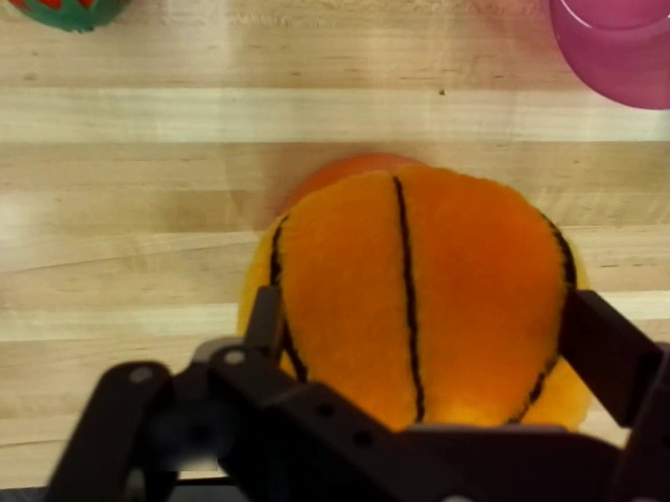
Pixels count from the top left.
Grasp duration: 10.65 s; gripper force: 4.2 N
1. Let me check the distance from the pink bowl at <658, 55> to the spot at <476, 293>. In cm, please. Roughly is fine. Reply in plain English.
Around 15 centimetres.
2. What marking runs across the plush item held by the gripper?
Dark curved stripes
3. Could you estimate how far the pink bowl at <658, 55> is from the camera? In cm, please. Roughly is fine. Reply in plain English.
It's about 22 centimetres away.
4. In this picture, how far from the camera is the spot at <112, 411>? In cm, please. Roughly is fine. Reply in plain English.
I'd estimate 9 centimetres.
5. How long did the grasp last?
The grasp lasted 10.65 s.
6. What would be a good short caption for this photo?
Gripper holding an orange plush ball
7. I'm trying to figure out how much farther back the spot at <499, 22> is than the spot at <340, 185>. Any idea? In cm, please. Roughly is fine. Reply in plain English.
That's about 3 centimetres.
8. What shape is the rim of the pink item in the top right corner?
Curved, like a circle
